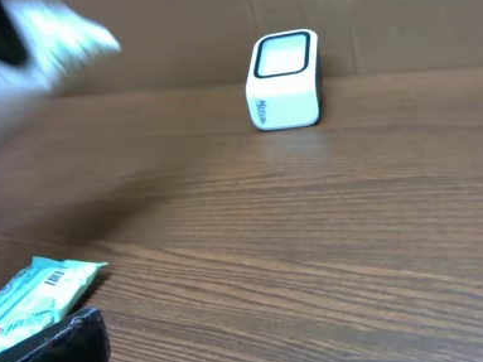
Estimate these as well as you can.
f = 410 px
depth to the teal packet @ (33, 302): 0.328 m
the teal packet @ (33, 302) lateral side: left
